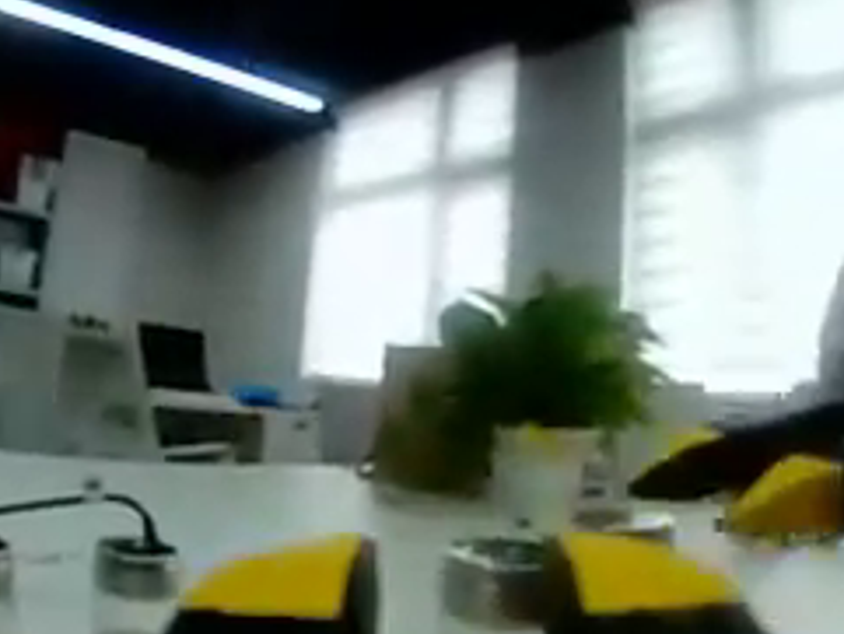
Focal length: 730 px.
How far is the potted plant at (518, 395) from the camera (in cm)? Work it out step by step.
Real span ≈ 28.7 cm
Edge pixels: (442, 356), (600, 438)
Span in pixels = √((600 - 442)² + (438 - 356)²) = 178 px
Depth = focal length × real span / span in pixels = 730 × 28.7 / 178 = 117.7 cm
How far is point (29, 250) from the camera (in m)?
4.486
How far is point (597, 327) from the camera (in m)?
1.121
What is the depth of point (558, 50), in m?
3.538
